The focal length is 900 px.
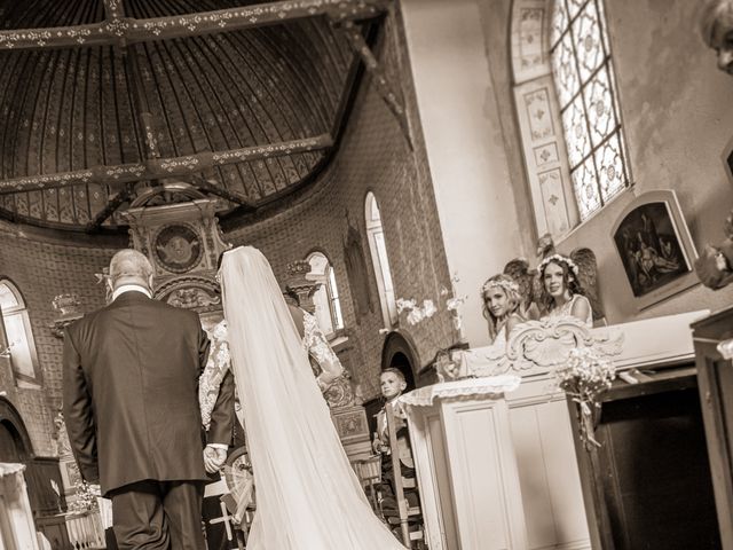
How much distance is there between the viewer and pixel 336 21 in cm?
1203

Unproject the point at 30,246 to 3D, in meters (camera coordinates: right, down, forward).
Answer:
(-6.68, -0.56, 17.88)

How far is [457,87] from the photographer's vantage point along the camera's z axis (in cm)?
1145

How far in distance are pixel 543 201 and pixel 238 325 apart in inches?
250

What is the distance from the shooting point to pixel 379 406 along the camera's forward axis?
16125 millimetres

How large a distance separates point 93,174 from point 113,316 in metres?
11.7

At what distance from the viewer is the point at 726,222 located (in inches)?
115

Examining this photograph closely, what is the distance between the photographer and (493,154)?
11367 mm

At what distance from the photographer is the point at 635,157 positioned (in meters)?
8.00

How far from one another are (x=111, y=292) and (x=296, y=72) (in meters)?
14.3

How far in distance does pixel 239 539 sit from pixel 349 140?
28.4 feet

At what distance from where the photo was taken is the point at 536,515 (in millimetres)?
5543

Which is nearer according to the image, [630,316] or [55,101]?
[630,316]

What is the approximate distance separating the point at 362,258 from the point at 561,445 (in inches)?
433

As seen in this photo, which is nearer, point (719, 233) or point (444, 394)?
point (444, 394)

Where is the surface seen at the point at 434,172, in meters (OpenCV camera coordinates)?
(0.85, -1.28, 11.23)

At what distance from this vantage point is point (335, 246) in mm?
18172

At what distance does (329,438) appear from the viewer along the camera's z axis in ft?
16.2

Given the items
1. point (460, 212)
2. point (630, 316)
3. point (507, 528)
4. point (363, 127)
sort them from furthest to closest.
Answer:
point (363, 127)
point (460, 212)
point (630, 316)
point (507, 528)

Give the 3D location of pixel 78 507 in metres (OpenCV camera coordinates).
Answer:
(-4.70, 3.78, 14.67)

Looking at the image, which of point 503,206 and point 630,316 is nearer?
point 630,316

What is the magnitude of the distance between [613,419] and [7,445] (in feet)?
43.0

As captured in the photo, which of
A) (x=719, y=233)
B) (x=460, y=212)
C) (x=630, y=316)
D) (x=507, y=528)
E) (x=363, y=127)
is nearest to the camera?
(x=507, y=528)
